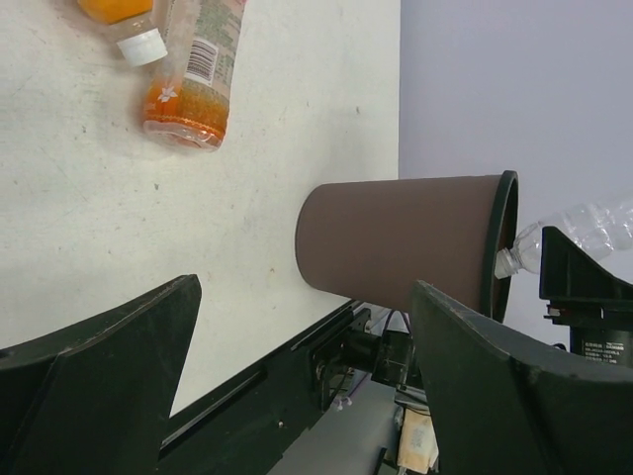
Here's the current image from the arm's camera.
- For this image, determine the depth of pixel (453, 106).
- 30.1in
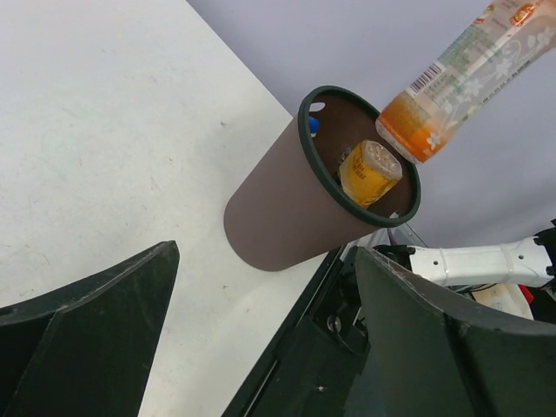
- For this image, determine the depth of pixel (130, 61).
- 23.3in
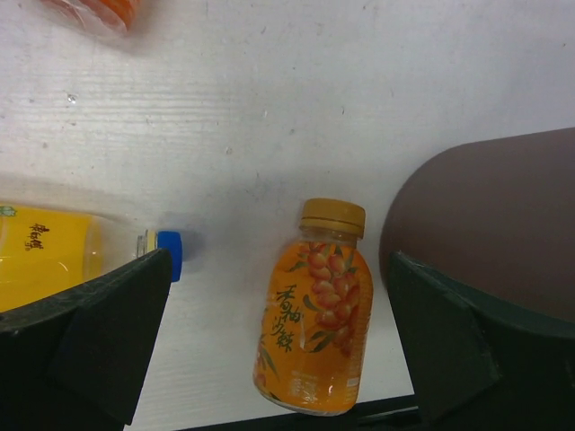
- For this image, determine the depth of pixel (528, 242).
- 5.8in
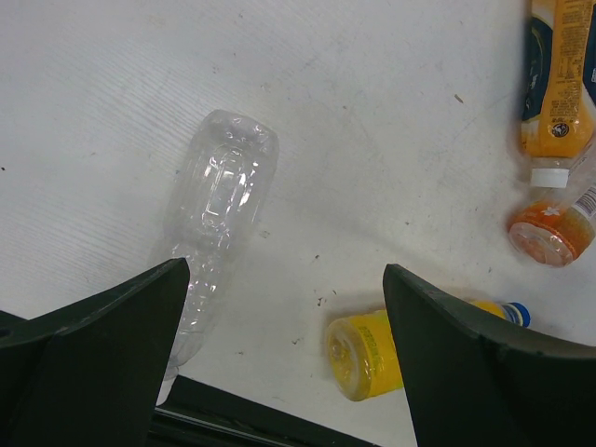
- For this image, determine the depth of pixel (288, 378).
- 13.3in
